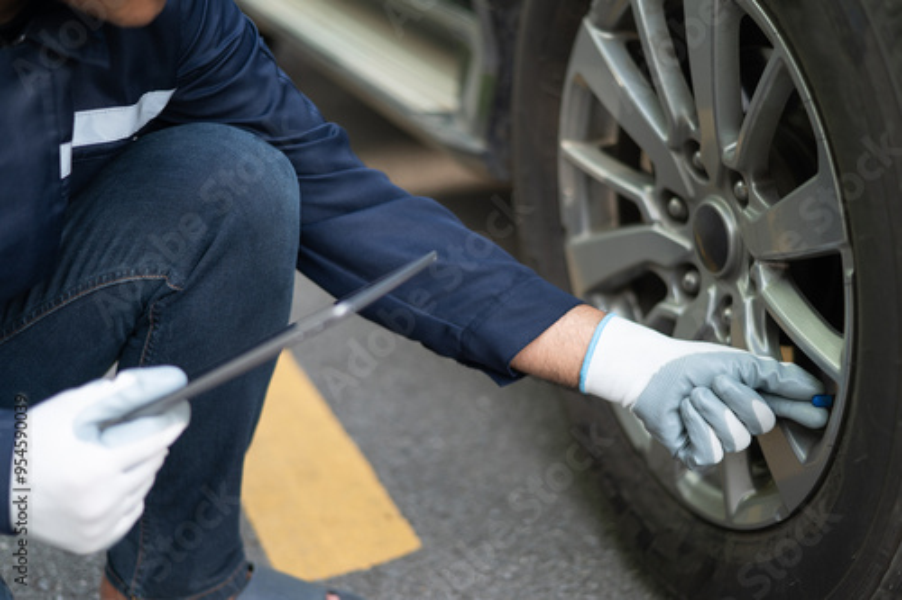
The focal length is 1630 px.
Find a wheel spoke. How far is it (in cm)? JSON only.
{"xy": [625, 98], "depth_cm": 139.3}
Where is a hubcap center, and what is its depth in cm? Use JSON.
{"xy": [715, 236], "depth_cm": 130.9}
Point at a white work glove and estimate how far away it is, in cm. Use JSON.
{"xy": [695, 390], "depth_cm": 123.9}
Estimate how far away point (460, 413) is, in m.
1.757
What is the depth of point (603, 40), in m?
1.404
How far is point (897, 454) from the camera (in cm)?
114.7
